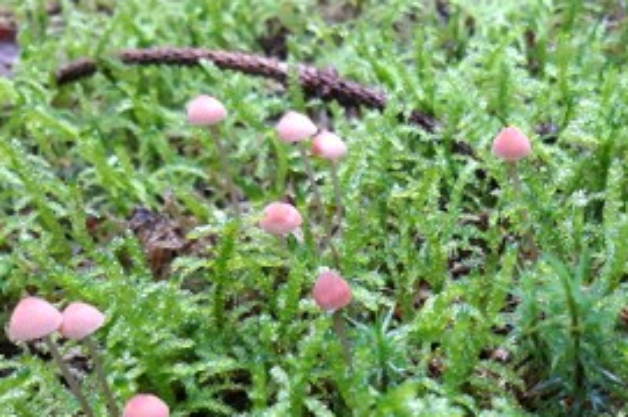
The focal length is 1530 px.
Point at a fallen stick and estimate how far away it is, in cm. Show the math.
Location: (267, 70)
Edge pixels: (63, 66), (471, 149)
Span in pixels = √((471 − 63)² + (149 − 66)²) = 416 px
True span ≈ 10.3 cm
Distance from the camera = focal length × true span ÷ span in pixels = 1530 × 10.3 ÷ 416 = 37.9 cm
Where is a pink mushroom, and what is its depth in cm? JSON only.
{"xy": [82, 330], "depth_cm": 28.6}
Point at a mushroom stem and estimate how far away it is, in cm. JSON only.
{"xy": [107, 392], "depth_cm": 28.9}
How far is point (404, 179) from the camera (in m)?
0.35
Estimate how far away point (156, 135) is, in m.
0.39
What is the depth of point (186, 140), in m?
0.40
